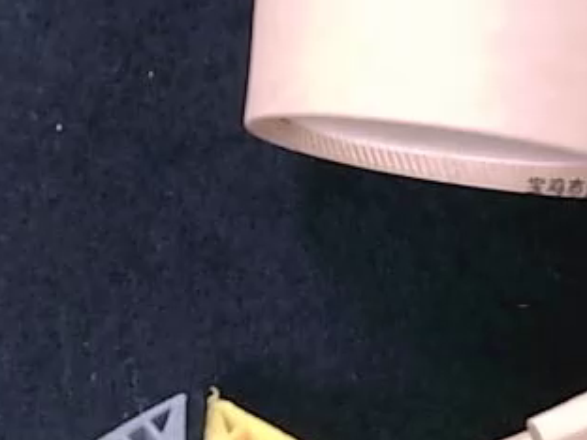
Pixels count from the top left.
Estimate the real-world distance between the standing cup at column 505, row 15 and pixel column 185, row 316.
0.083 m
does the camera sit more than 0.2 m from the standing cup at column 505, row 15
nope
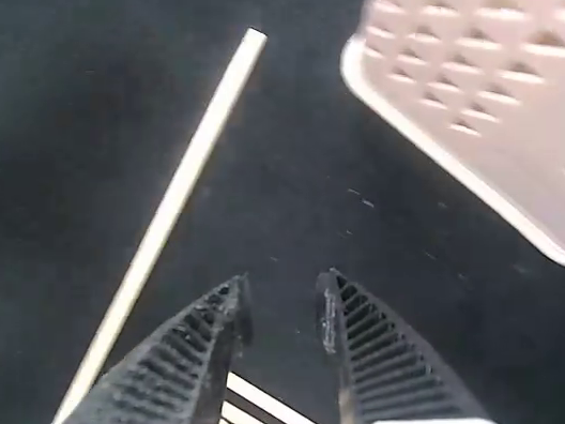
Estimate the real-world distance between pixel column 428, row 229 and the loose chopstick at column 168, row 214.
0.117 m
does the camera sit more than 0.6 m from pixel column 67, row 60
nope
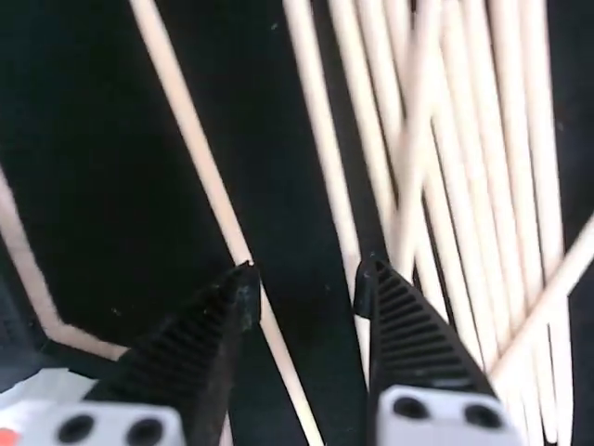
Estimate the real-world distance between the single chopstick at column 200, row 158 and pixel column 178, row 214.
0.021 m
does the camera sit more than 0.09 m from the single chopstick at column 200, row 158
yep
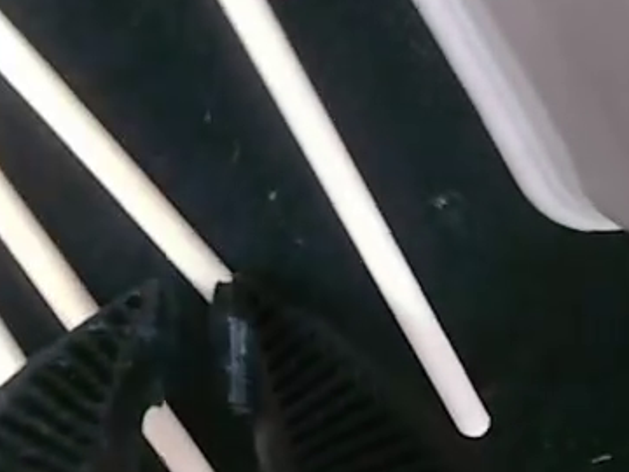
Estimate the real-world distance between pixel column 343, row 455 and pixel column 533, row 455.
0.065 m
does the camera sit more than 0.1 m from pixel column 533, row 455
yep
